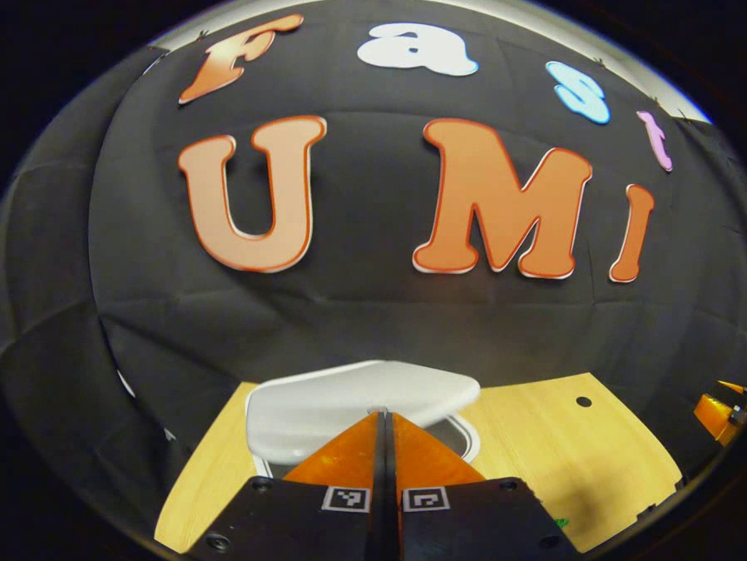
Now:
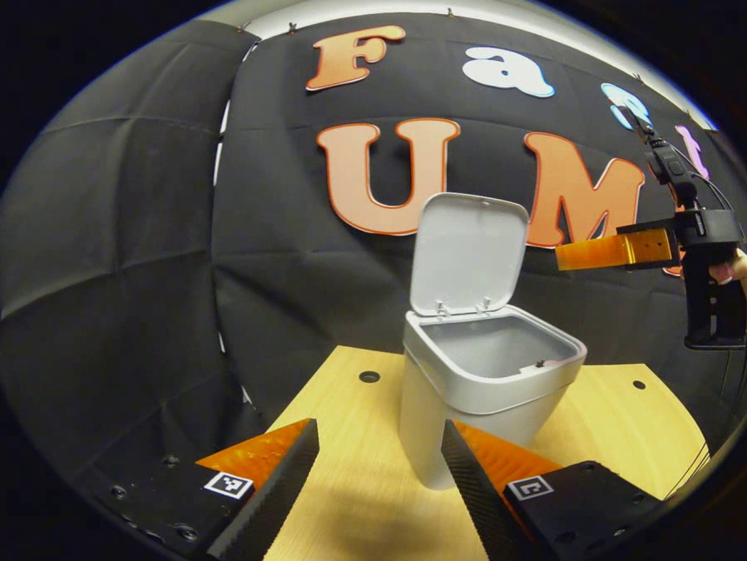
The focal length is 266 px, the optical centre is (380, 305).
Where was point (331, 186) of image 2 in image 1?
[194, 216]
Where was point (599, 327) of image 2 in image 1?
[530, 348]
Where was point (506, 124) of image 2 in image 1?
[403, 113]
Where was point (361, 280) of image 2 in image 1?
[240, 319]
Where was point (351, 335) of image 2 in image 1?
[251, 371]
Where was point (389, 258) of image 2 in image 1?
[267, 296]
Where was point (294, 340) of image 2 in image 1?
[196, 379]
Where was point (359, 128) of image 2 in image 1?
[216, 142]
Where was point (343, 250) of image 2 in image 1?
[217, 289]
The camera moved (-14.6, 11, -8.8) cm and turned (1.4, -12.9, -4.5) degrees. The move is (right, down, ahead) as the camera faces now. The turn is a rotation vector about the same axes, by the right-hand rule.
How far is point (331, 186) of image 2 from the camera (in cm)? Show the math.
Match in image 1: (194, 216)
Lens distortion: too large to triangulate
Estimated depth: about 58.1 cm
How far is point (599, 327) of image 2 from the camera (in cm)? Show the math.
Match in image 1: (530, 348)
Lens distortion: too large to triangulate
Estimated depth: about 61.2 cm
